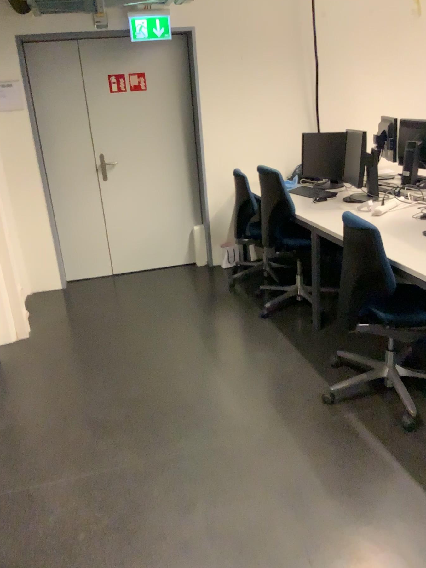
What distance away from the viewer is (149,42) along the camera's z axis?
13.6 ft

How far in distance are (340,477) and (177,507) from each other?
669 mm

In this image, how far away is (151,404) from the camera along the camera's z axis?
2.67 m

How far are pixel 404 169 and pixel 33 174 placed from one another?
9.65ft

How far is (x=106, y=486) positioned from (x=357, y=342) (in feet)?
5.67

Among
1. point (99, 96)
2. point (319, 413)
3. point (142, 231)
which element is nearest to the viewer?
point (319, 413)

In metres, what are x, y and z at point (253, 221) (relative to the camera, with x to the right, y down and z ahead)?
(0.34, -0.52, 4.21)

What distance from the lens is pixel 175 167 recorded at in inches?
181

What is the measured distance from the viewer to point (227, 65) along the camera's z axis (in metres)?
4.23

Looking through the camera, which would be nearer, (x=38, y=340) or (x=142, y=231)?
(x=38, y=340)

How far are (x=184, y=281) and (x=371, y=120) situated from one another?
7.36 feet

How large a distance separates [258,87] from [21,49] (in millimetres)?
1914

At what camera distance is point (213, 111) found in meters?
4.32

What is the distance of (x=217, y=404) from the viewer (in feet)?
8.63

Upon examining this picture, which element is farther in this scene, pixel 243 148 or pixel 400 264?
pixel 243 148

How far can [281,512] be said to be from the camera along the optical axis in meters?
1.91

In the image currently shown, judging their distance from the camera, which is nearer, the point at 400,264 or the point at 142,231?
the point at 400,264

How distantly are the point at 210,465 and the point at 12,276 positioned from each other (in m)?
1.99

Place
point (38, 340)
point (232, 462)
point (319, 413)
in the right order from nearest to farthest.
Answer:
point (232, 462) < point (319, 413) < point (38, 340)

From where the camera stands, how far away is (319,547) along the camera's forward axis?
68.8 inches

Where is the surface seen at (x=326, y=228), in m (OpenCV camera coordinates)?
(0.68, -0.33, 3.04)

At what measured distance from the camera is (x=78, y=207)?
446 cm

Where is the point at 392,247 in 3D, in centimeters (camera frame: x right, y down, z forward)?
(88, -18, 248)
